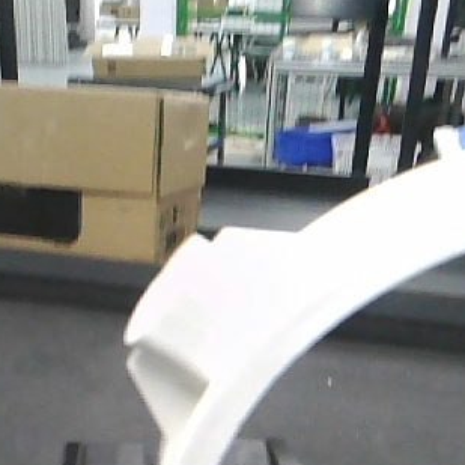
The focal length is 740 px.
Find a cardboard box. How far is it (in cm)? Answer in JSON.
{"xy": [94, 172], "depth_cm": 102.0}
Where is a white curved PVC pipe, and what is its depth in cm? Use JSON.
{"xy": [241, 303], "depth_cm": 9.1}
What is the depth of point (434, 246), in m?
0.089
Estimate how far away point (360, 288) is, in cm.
8.8
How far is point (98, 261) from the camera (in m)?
1.030
